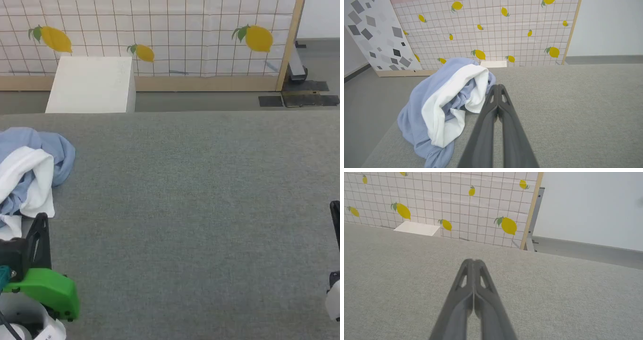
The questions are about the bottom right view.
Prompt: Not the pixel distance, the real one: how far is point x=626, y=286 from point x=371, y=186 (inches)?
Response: Approx. 41.4 inches

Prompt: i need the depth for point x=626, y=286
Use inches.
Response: Approx. 15.1 inches

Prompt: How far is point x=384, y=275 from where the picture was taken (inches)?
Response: Approx. 11.4 inches

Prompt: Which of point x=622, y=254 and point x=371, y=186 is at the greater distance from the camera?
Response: Point x=622, y=254

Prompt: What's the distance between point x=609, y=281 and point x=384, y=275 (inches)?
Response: Approx. 16.8 inches

